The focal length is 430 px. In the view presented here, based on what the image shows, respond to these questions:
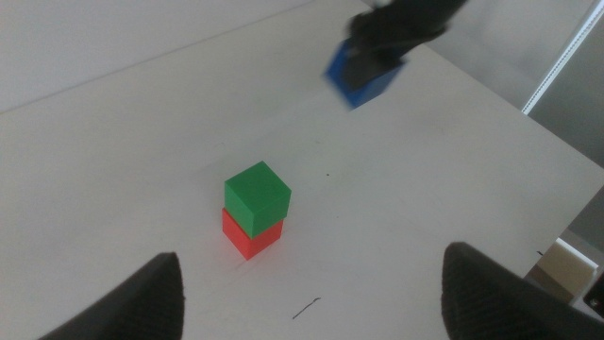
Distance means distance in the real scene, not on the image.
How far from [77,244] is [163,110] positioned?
232 millimetres

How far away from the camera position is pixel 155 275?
9.8cm

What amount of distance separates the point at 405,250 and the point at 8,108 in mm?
558

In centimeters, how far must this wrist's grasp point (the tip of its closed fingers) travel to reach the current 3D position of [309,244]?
40.6

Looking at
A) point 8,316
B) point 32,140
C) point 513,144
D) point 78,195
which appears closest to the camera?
point 8,316

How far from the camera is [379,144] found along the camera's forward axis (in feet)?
2.09

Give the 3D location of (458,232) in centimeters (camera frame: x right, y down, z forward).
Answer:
(19.4, 7.8, 54.9)

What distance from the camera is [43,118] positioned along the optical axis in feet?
2.00

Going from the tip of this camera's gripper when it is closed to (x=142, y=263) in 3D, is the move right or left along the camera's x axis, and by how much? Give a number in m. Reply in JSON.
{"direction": "left", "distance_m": 0.190}

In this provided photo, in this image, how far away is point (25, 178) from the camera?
0.55 metres

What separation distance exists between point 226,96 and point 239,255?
10.99 inches

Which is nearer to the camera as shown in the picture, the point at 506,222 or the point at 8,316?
the point at 8,316

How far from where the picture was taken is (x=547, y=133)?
0.68m

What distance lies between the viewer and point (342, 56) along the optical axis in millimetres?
370

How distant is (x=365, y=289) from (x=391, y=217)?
0.355 feet

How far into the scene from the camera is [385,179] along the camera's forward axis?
23.36 inches

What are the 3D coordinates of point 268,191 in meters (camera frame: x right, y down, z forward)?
(-0.039, 0.020, 0.441)

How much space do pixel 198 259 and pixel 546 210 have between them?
1.521 feet

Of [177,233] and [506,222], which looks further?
[506,222]

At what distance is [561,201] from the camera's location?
23.49 inches

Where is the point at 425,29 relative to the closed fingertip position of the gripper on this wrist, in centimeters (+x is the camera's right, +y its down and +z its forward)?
(8.5, -13.6, 20.4)

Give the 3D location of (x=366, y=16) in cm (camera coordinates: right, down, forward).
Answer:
(5.0, -12.9, 35.5)

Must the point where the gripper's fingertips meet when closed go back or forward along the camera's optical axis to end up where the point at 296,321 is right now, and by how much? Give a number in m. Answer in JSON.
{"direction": "forward", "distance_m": 0.342}

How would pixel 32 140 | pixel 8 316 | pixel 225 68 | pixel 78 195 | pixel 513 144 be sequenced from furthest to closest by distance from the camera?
1. pixel 225 68
2. pixel 513 144
3. pixel 32 140
4. pixel 78 195
5. pixel 8 316

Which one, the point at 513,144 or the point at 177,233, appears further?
the point at 513,144

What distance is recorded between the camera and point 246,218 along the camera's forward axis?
439 millimetres

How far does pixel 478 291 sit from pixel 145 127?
594mm
